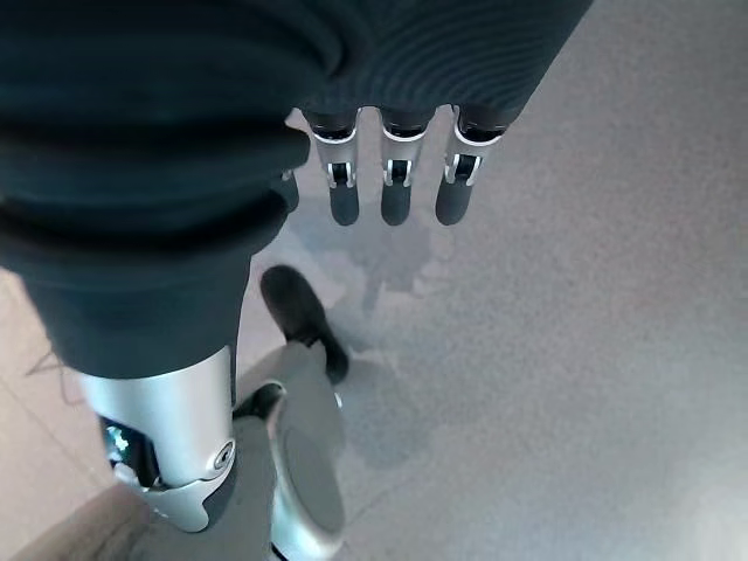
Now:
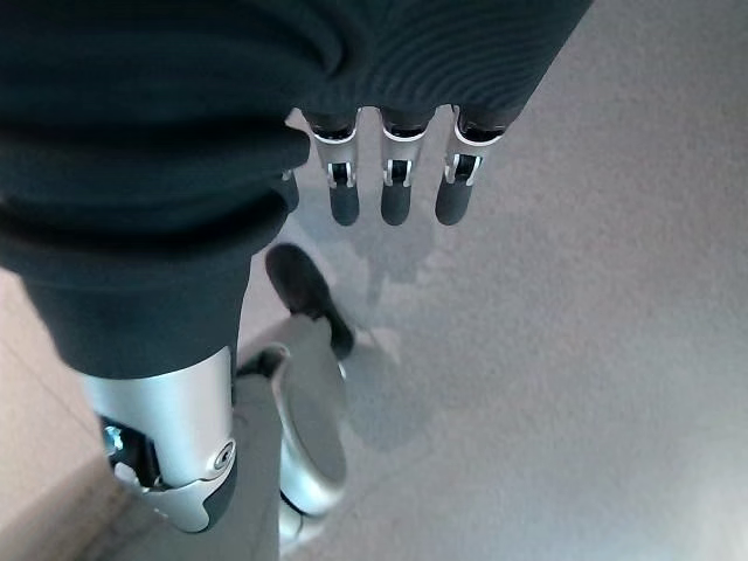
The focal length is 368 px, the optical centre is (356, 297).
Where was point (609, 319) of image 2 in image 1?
[605, 343]
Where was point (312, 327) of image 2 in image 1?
[307, 355]
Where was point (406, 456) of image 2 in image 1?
[400, 481]
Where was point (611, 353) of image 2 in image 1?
[608, 377]
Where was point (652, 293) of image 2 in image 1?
[648, 318]
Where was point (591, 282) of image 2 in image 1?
[587, 305]
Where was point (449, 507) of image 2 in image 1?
[445, 534]
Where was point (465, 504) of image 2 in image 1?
[461, 531]
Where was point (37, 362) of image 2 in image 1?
[25, 383]
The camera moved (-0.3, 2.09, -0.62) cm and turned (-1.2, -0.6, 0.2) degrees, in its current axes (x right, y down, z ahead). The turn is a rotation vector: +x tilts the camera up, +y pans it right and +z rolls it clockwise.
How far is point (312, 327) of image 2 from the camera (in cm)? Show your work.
Match in image 1: (307, 355)
Lens distortion: small
Without the rotation = (307, 355) rotated by (1.2, 0.6, -0.2) degrees = (311, 347)
Disparity in y = 347 − 327 = 20 px
Pixels from centre = 347 − 297 = 50 px
Depth = (focal length × move down − pixels from centre × move ahead) / disparity = (368 × 2.09 − 50 × (-0.62)) / 20 = (769.12 − (-31)) / 20 = 800.12 / 20 = 40.0 cm
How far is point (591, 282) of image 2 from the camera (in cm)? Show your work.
Match in image 1: (587, 305)
Lens distortion: small
Without the rotation = (587, 305) rotated by (1.2, 0.6, -0.2) degrees = (592, 297)
Disparity in y = 297 − 282 = 15 px
Pixels from centre = 297 − 297 = 0 px
Depth = (focal length × move down − pixels from centre × move ahead) / disparity = (368 × 2.09 − 0 × (-0.62)) / 15 = (769.12 − 0) / 15 = 769.12 / 15 = 51.3 cm
